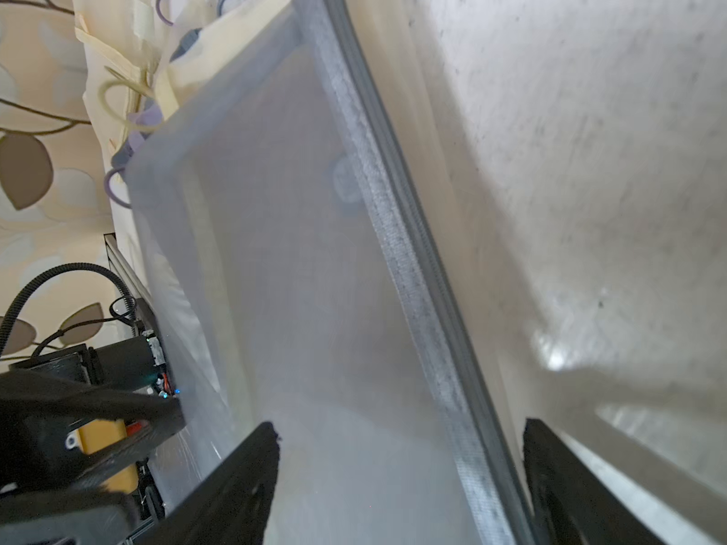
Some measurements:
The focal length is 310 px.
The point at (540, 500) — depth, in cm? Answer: Maybe 8.3 cm.
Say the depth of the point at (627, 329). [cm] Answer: 7.8 cm.
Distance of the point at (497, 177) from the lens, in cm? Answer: Looks like 9.2 cm.
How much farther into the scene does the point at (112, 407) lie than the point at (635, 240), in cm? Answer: 9.9 cm farther.
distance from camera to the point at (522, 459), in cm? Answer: The camera is 10.6 cm from the point at (522, 459).
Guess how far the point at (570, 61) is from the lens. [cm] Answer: About 7.3 cm.
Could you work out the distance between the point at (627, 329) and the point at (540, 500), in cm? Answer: Roughly 5.1 cm.
